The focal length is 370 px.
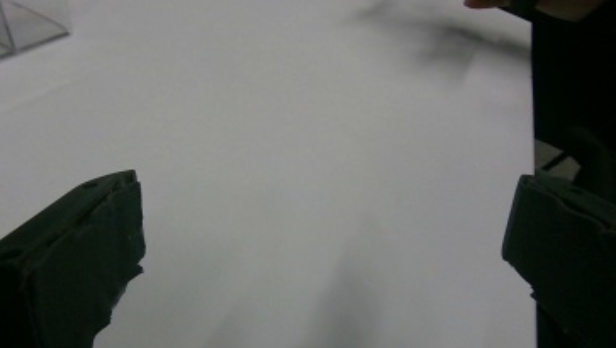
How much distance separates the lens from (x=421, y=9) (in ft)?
1.48

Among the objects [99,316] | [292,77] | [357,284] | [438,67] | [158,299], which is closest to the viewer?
[99,316]

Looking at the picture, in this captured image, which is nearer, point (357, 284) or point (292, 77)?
point (357, 284)

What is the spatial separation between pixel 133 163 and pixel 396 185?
0.14 meters

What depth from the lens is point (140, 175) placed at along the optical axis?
168mm

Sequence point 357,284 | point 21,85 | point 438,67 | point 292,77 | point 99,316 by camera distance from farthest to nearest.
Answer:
point 438,67
point 292,77
point 21,85
point 357,284
point 99,316

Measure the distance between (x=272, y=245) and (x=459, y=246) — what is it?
0.10 m

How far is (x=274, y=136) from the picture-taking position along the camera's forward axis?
214mm

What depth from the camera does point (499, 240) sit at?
20.3 cm

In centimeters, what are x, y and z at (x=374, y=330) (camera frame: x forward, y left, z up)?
(14.7, -2.6, -6.2)

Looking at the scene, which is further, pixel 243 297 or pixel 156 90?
pixel 156 90

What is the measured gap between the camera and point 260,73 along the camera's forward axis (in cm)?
25.9

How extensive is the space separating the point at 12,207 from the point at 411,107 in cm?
24.8

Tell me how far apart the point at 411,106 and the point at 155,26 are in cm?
20.1

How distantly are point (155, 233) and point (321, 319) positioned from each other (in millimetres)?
76

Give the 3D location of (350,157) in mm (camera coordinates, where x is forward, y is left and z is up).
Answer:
(219, -25, 10)

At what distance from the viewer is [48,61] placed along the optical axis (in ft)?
0.69

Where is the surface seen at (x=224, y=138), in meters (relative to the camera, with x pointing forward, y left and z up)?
(0.202, 0.046, 0.020)

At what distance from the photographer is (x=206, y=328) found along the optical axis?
12.9cm

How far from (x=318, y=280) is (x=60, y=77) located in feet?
0.60

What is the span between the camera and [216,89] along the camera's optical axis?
0.23 m

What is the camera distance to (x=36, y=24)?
209 millimetres

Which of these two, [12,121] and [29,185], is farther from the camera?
[12,121]
